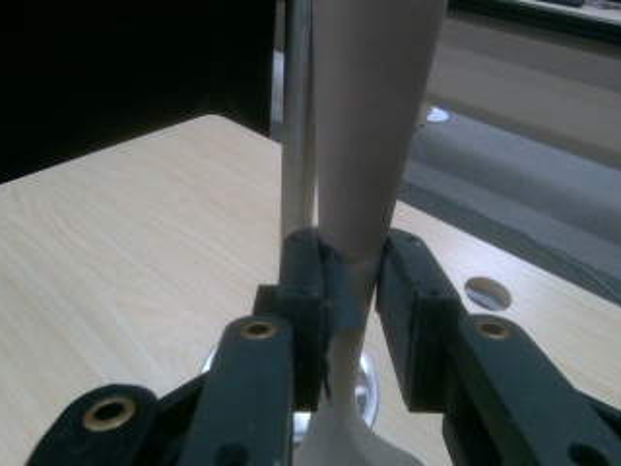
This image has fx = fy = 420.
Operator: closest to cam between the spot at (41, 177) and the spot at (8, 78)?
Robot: The spot at (41, 177)
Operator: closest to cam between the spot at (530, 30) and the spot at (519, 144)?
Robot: The spot at (530, 30)
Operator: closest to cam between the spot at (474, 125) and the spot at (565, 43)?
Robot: The spot at (565, 43)
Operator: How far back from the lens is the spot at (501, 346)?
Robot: ~0.067 m
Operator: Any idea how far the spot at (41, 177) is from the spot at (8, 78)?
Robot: ~0.471 m
